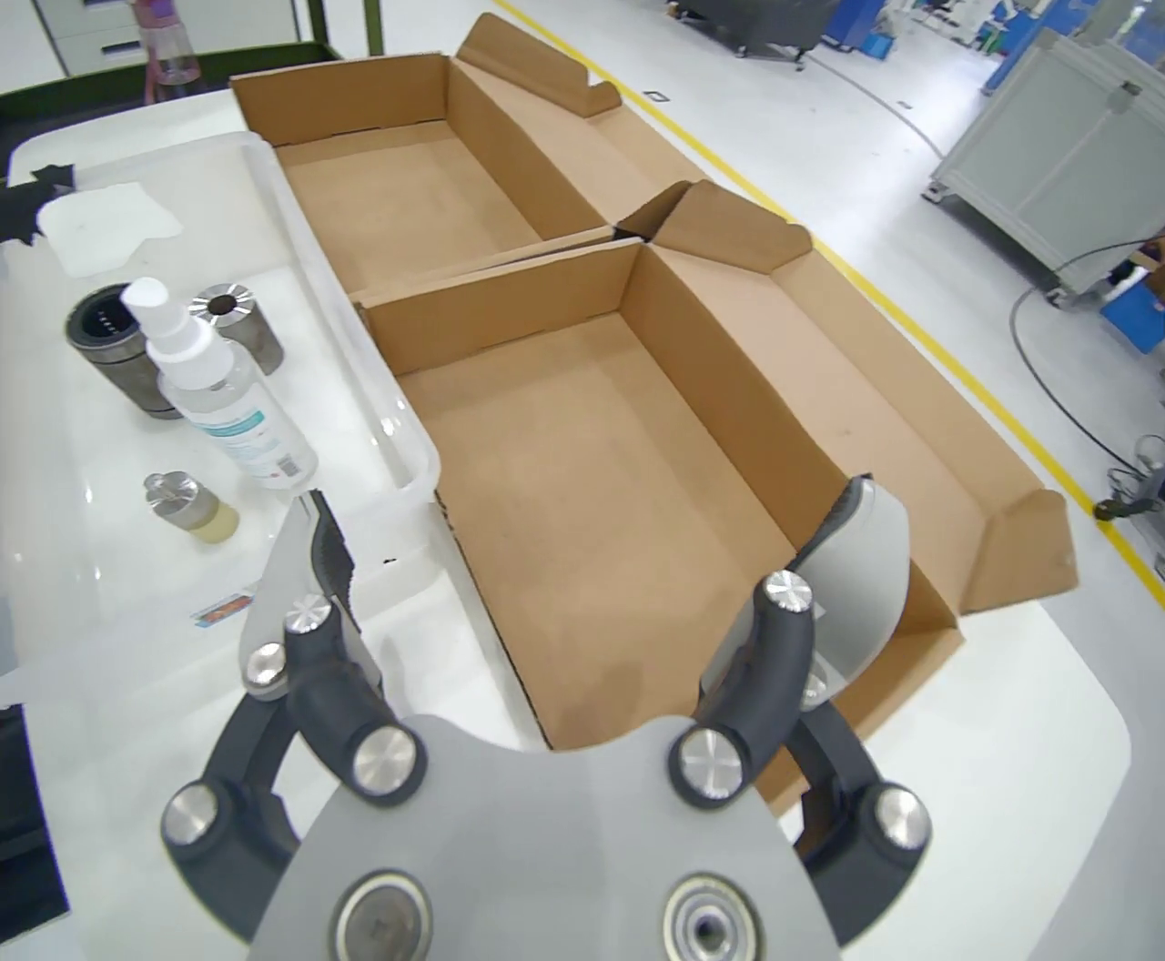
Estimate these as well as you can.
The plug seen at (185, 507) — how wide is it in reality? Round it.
1in
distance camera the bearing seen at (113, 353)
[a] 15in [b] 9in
b
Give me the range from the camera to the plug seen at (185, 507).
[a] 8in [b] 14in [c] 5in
a
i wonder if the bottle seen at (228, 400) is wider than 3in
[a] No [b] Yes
a
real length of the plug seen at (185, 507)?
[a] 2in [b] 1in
a
